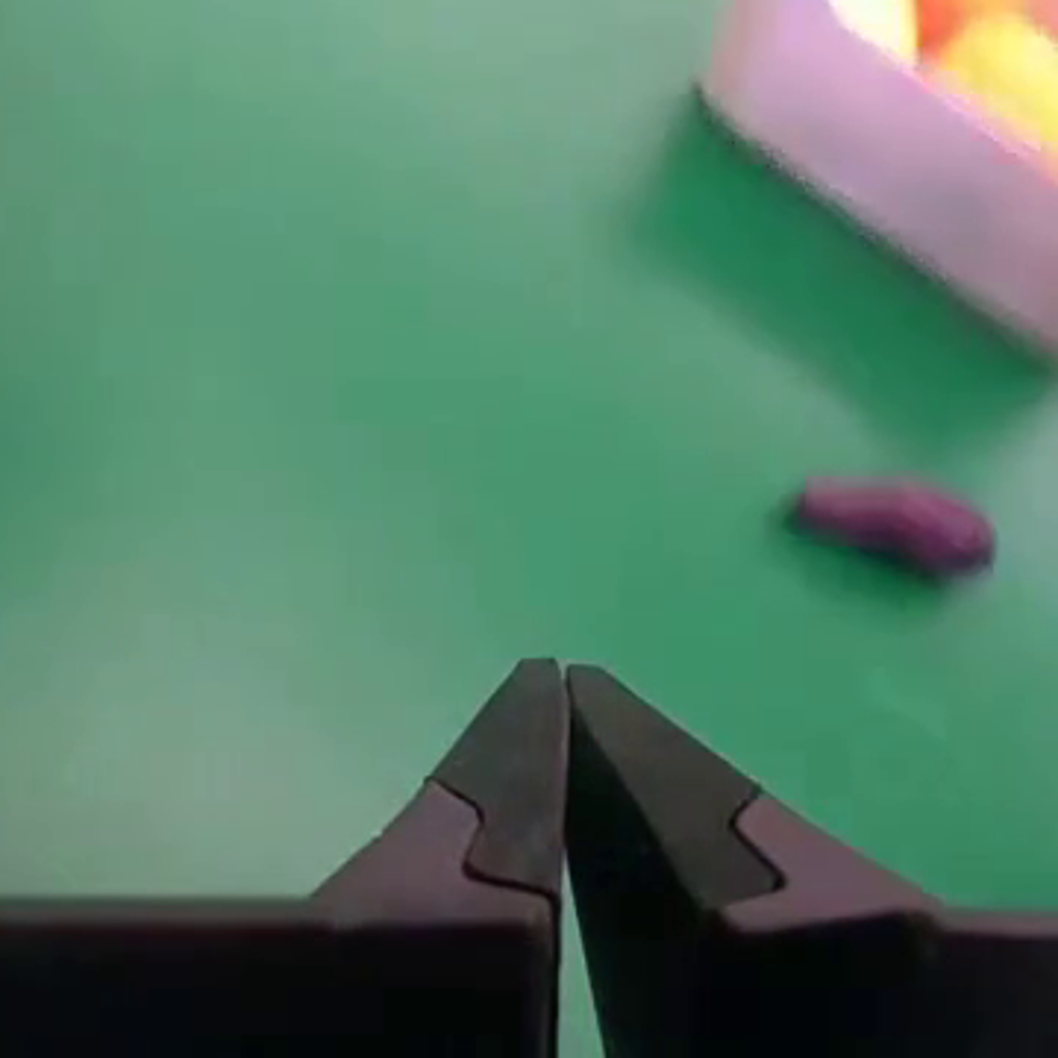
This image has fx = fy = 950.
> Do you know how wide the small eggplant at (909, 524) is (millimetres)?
Roughly 23 millimeters.
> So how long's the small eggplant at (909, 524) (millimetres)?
About 58 millimeters, I think.
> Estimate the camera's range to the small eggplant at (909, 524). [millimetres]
Estimated at 266 millimeters.
